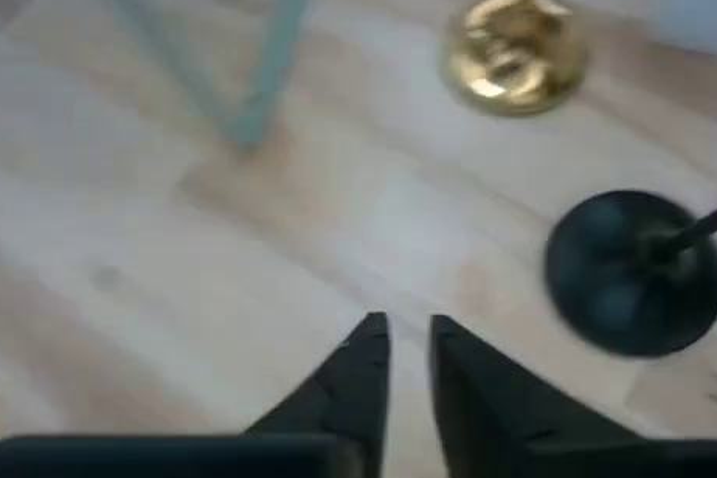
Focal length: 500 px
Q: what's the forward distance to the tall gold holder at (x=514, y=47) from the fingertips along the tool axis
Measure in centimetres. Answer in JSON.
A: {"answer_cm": 14.9}
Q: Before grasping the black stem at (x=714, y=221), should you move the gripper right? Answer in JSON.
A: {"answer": true}
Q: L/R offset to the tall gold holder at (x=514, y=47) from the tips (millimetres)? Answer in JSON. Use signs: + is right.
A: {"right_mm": 58}
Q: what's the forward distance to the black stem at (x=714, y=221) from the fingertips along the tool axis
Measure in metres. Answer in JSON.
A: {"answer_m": 0.042}
